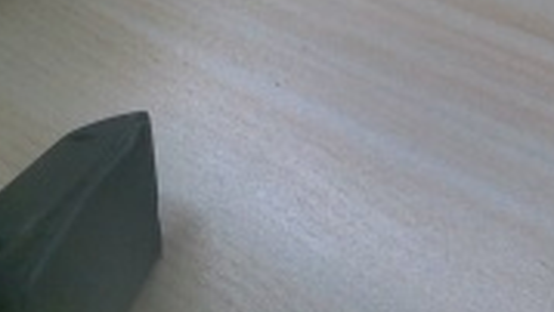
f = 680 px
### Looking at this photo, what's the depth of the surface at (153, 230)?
106 millimetres.

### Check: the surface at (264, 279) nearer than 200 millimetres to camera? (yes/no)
Yes.

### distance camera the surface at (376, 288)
101 millimetres.

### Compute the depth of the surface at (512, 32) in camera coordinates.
117 millimetres.

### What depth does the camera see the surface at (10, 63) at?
127 millimetres.

